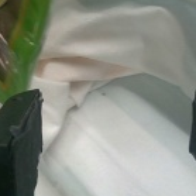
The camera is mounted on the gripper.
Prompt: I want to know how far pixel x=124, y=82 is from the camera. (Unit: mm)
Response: 284 mm

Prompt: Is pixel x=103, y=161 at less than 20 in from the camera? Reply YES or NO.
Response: YES

